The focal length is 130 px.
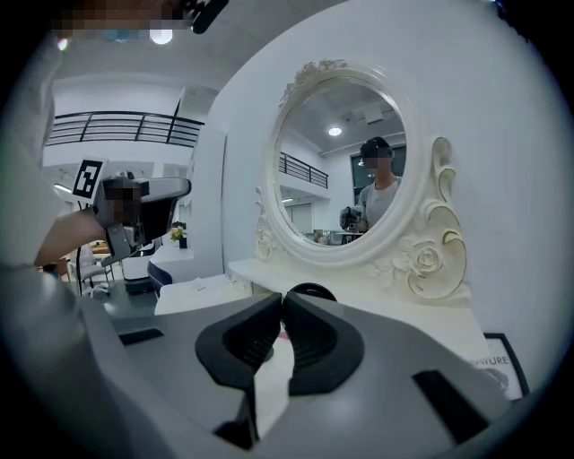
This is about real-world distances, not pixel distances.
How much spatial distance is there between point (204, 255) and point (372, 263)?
3.749 feet

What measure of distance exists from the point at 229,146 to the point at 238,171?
1.240 feet

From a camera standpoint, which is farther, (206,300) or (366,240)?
(206,300)

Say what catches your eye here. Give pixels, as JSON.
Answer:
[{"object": "black round pot", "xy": [309, 291]}]

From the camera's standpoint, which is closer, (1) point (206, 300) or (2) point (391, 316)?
(2) point (391, 316)

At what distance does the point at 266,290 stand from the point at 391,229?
1.398 feet

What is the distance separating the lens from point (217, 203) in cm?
106.2

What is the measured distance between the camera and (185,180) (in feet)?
0.558

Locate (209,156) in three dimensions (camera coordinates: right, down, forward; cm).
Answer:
(-67.1, -60.2, 98.8)

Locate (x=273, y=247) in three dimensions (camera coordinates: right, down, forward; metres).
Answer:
(-0.053, 0.081, 0.512)

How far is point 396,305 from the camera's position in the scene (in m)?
0.206

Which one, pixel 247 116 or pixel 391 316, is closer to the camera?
pixel 391 316

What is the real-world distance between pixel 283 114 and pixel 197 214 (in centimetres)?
93.1

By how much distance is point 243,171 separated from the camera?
2.616 feet

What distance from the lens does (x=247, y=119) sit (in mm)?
771

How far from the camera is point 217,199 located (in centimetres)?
105.8

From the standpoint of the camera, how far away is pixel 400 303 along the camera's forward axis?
8.21 inches

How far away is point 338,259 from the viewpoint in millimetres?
314
